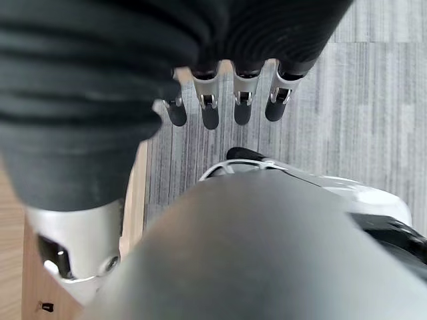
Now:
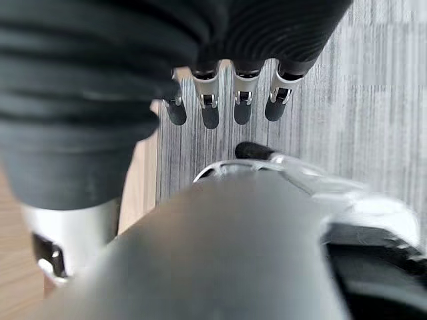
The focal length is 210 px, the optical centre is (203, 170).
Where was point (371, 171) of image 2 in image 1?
[355, 179]
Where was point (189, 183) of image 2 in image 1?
[179, 185]
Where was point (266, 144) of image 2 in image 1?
[257, 150]
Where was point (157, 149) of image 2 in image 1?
[147, 153]
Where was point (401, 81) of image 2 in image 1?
[381, 95]
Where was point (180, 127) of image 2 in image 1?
[172, 132]
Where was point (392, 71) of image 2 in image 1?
[374, 86]
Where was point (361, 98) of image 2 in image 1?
[346, 110]
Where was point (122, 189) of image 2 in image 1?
on the gripper
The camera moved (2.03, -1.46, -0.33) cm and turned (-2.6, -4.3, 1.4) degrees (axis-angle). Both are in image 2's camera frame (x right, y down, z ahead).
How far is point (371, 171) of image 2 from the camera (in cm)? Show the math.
In image 1: (355, 179)
Lens distortion: small
Corrected for the turn = (355, 179) rotated by (2.6, 4.3, -1.4) degrees = (380, 166)
Parallax in x = 380 − 371 = 9 px, too small to triangulate
Estimated depth ≈ 53.4 cm
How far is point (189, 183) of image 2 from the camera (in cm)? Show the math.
In image 1: (179, 185)
Lens distortion: small
Corrected for the turn = (179, 185) rotated by (2.6, 4.3, -1.4) degrees = (195, 176)
Parallax in y = 176 − 183 = -7 px, too small to triangulate
Estimated depth ≈ 66.3 cm
